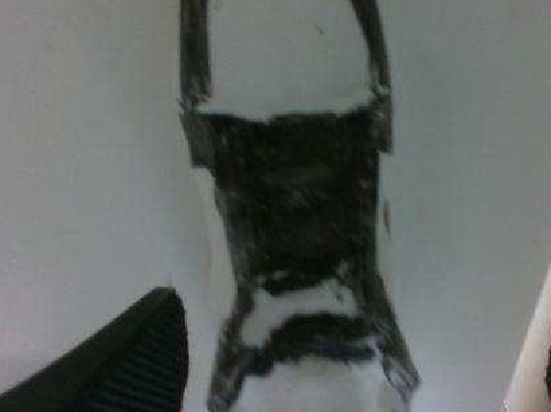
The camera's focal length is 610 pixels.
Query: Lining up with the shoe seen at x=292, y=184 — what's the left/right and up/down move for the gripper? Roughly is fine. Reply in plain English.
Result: It needs 1 inch to the left and 1 inch up.
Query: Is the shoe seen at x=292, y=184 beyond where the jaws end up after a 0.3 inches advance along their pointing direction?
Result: Yes
